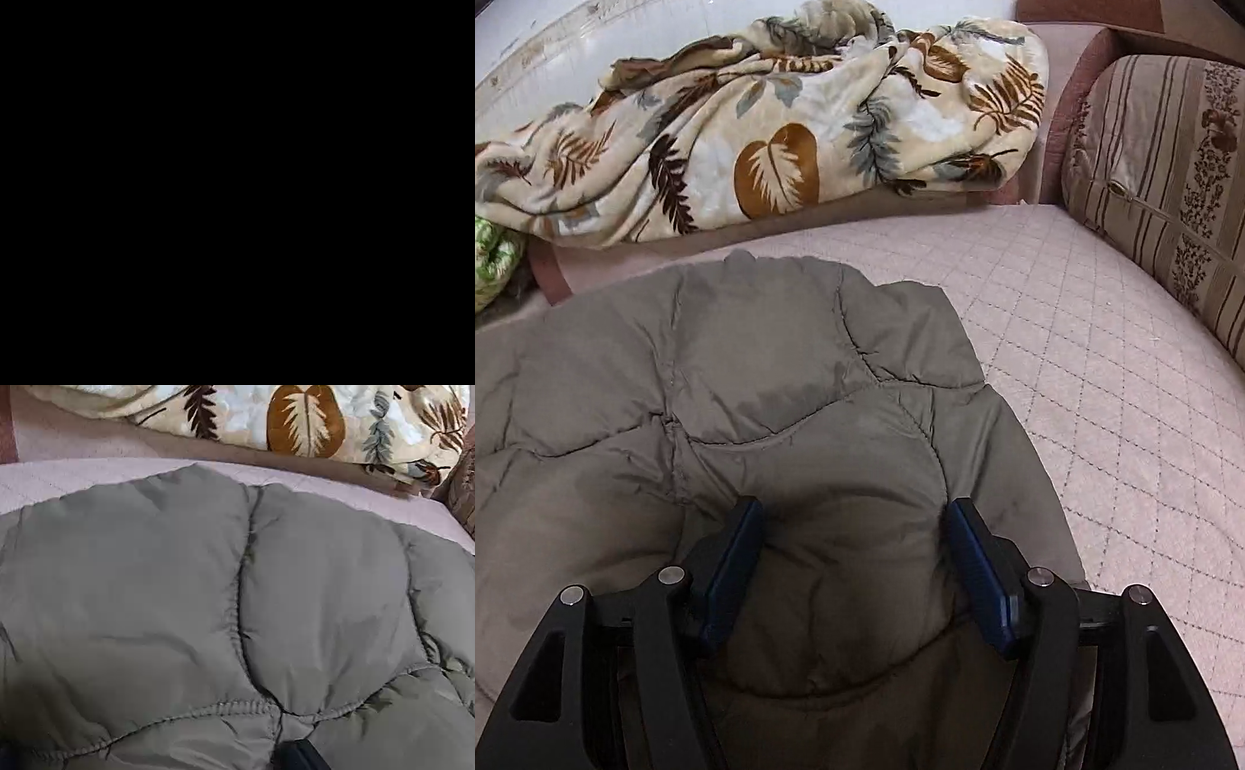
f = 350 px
[INFO] the grey-brown quilted puffer jacket at (130,631) distance from lens: 10 cm.
[INFO] measured depth of the spot at (32,532): 12 cm.
[INFO] depth of the spot at (340,581): 13 cm.
